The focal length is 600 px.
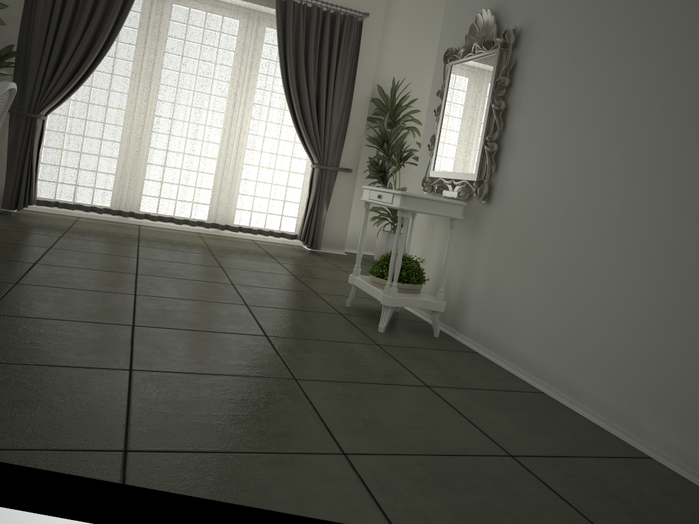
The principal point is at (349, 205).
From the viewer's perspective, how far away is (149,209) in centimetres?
616

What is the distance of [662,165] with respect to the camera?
7.75 feet

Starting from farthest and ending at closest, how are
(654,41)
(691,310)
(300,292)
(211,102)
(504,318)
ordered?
(211,102) > (300,292) > (504,318) > (654,41) > (691,310)

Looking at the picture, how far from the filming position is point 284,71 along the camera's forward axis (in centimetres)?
627

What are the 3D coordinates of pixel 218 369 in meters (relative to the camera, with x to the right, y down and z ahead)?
(-0.51, 0.64, 2.33)

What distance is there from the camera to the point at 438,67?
4.38 meters

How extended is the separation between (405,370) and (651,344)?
102cm

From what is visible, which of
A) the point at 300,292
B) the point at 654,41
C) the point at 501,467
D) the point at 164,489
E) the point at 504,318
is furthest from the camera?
the point at 300,292

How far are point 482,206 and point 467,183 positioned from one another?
0.19 m

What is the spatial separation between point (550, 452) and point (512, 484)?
0.36 m

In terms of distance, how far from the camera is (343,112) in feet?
21.5

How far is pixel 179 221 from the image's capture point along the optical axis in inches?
243

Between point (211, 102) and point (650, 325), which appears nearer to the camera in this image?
point (650, 325)

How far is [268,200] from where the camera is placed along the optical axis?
6.53 meters

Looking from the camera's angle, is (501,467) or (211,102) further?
(211,102)

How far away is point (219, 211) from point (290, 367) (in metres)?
4.09

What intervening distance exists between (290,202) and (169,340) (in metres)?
4.08

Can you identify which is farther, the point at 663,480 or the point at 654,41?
the point at 654,41

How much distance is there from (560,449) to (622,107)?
4.74 ft

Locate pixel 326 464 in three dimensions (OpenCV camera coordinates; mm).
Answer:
(-64, 731, 1698)

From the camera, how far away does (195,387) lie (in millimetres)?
2099

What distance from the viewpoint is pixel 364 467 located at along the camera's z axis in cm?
172

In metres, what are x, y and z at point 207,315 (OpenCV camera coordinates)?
(-0.73, 0.57, 3.11)
